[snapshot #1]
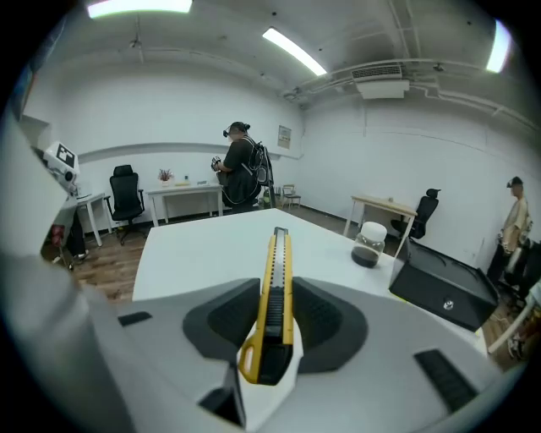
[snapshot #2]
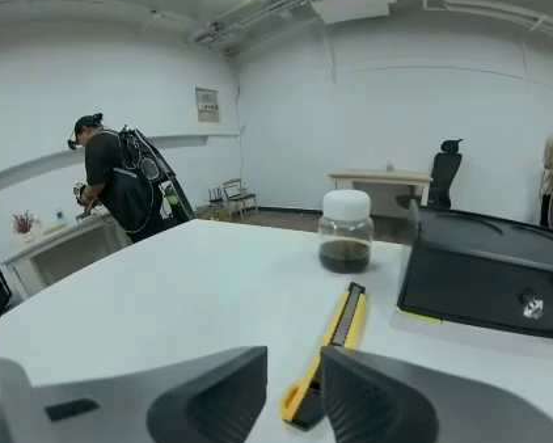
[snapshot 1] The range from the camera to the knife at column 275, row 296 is 0.3 feet.
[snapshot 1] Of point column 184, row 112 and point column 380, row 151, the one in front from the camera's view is point column 184, row 112.
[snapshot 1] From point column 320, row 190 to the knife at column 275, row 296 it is 11.3 feet.
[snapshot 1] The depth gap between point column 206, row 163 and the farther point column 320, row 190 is 3.3 feet.
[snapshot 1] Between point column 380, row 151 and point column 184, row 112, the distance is 12.5 feet.
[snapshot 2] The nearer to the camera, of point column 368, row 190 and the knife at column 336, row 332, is the knife at column 336, row 332.
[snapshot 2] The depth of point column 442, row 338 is 0.4 feet.
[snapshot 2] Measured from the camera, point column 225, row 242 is 1.4 feet away.
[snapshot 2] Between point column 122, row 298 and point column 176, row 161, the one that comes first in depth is point column 122, row 298.
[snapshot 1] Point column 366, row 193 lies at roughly 7.7 feet from the camera.
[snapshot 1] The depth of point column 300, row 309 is 0.3 feet.
